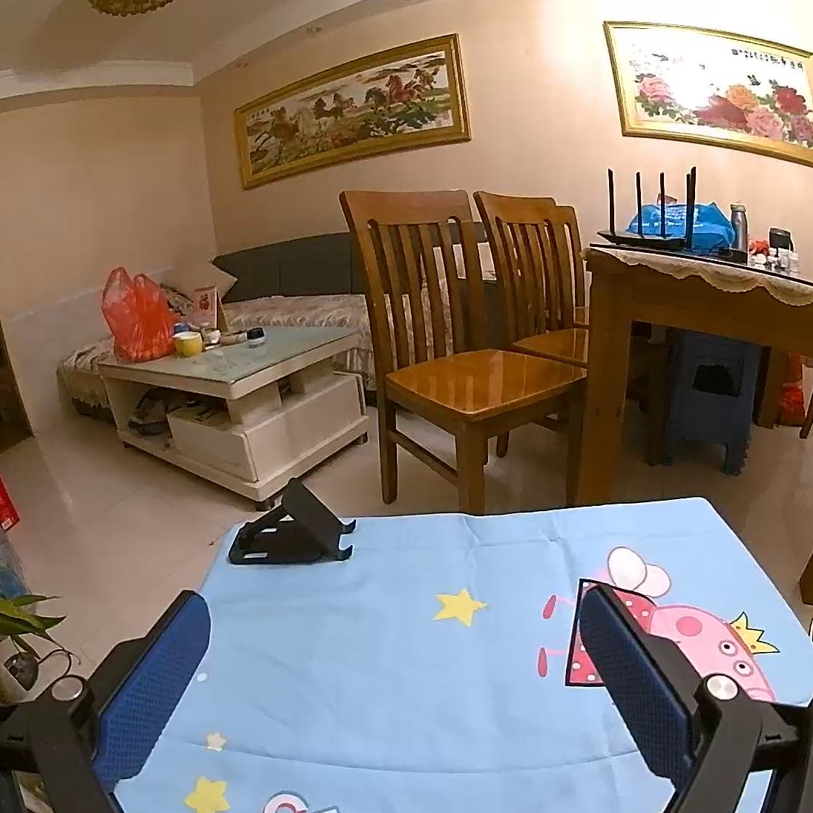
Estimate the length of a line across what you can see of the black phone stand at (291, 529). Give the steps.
Real span ≈ 9.8 cm
Endpoints: (290, 479), (292, 563)
Span in the image = √((292 - 290)² + (563 - 479)²) = 84 px
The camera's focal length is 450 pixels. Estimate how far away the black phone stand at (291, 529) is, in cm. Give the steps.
Depth = focal length × real span / span in the image = 450 × 9.8 / 84 = 52.5 cm
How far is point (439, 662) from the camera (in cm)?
37.4
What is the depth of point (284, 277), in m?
2.985
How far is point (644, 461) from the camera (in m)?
1.529
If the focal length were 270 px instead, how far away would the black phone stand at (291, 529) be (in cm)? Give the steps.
Depth = focal length × real span / span in the image = 270 × 9.8 / 84 = 31.5 cm
